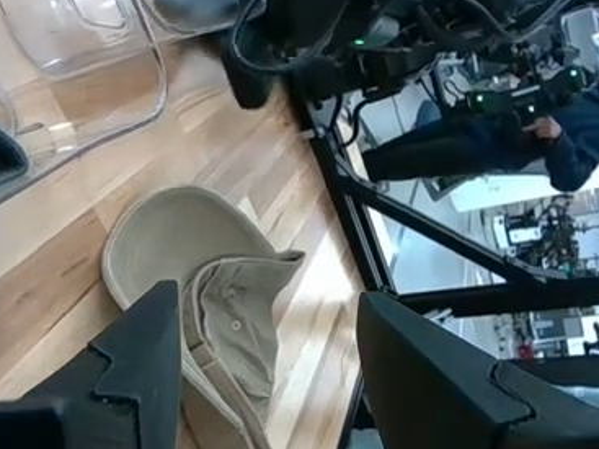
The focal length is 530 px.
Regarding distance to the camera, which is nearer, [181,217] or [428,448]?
[428,448]

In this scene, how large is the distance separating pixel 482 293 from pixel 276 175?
361 mm

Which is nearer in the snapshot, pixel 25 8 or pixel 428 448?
pixel 428 448

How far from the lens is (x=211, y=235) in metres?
0.433

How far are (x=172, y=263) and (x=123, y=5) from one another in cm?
21.8

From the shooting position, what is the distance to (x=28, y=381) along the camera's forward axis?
288mm

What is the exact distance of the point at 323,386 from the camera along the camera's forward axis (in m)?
0.635

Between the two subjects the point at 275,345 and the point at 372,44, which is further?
the point at 275,345

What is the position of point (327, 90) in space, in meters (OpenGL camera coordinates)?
(0.034, 0.174, -0.693)

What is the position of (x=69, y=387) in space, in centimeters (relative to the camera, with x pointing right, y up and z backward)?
(-2.8, -2.0, -6.1)

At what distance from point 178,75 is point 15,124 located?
199 millimetres

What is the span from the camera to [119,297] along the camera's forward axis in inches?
12.82

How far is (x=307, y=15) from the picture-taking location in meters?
0.375

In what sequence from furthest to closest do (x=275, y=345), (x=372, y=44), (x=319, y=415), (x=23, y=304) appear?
(x=319, y=415) → (x=275, y=345) → (x=372, y=44) → (x=23, y=304)

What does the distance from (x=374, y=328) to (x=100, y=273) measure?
0.294 m

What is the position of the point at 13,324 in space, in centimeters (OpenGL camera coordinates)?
(-16.3, -5.7, -28.6)

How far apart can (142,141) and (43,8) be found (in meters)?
0.119

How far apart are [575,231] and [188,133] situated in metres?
4.821

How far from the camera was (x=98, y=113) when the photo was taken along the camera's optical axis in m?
0.379

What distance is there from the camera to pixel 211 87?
1.746 ft

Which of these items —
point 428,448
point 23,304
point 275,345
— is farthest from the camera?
point 275,345

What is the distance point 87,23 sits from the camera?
0.383 m

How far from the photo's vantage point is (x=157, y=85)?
0.451 meters
